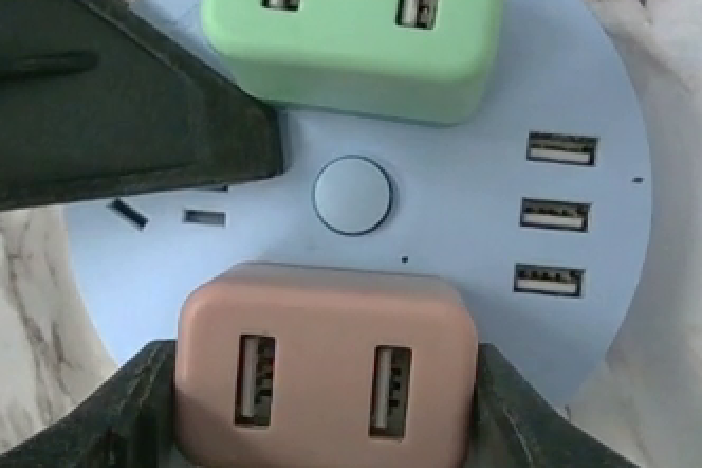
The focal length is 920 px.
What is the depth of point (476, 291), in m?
0.167
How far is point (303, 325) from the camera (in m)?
0.122
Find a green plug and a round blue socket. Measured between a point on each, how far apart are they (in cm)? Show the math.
Green plug: pixel (352, 5), depth ≈ 12.1 cm
Round blue socket: pixel (352, 191), depth ≈ 16.5 cm
Offset in the image plane ≈ 2.2 cm
Depth offset = 16.5 − 12.1 = 4.4 cm
Distance = √(offset in the image plane² + depth offset²) = √(2.2² + 4.4²) = 4.9 cm
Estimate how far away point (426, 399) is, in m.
0.122
